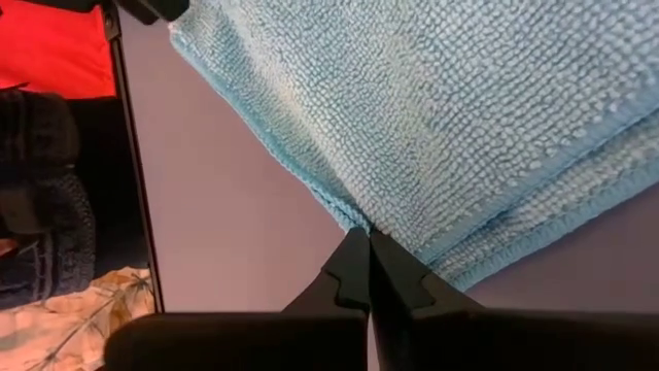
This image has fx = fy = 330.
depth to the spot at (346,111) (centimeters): 11.1
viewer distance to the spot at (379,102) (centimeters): 10.5
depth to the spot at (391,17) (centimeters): 9.8
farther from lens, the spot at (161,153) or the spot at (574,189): spot at (161,153)
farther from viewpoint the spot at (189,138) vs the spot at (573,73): spot at (189,138)
